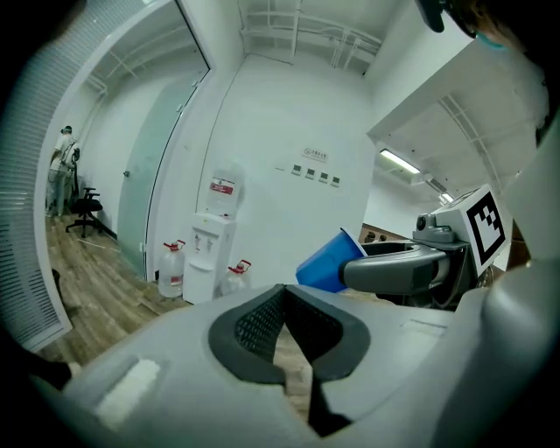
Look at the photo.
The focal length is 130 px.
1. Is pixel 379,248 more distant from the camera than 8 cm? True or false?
true
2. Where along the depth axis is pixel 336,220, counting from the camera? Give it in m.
1.207 m
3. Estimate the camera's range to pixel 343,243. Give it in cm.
12.6 cm
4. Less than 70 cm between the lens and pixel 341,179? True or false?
false
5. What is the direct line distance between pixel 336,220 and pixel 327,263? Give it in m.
1.183 m
